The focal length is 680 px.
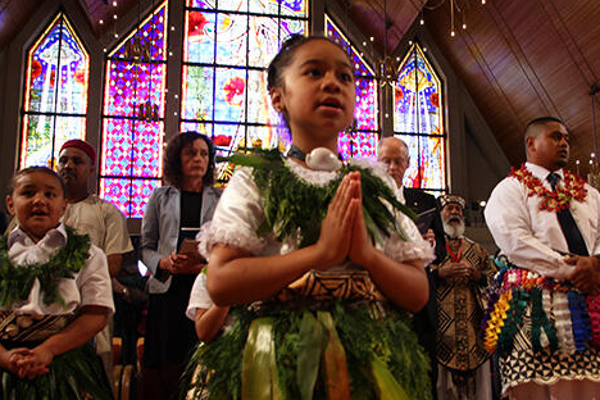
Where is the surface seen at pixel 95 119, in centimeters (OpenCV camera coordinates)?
(-351, -138, 1235)

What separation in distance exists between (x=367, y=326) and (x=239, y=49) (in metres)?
12.3

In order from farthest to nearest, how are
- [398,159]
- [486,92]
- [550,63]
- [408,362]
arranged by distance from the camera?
1. [486,92]
2. [550,63]
3. [398,159]
4. [408,362]

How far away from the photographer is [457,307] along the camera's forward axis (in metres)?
4.09

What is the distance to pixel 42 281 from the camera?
221 centimetres

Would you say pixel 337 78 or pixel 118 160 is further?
pixel 118 160

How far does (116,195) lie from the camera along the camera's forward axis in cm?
1208

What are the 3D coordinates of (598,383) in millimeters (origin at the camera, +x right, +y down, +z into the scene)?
(1189, 735, 2589)

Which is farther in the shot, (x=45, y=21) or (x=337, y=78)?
(x=45, y=21)

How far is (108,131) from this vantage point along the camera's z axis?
12.4 m

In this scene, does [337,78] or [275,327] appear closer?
[275,327]

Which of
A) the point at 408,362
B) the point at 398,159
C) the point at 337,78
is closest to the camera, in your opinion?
the point at 408,362

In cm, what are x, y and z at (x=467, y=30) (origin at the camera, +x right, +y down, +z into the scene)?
(305, -309, 1230)

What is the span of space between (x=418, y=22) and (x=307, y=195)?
1296 cm

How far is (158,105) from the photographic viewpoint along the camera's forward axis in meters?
12.5

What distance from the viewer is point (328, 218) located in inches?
45.5

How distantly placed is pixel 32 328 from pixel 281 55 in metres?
1.26

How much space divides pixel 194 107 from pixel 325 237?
11.8 meters

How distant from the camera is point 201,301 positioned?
6.84 ft

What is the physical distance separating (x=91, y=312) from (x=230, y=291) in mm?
1247

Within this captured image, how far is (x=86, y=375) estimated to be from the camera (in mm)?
2207

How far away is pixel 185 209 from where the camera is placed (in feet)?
10.9

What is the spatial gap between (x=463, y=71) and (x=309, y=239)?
42.5ft
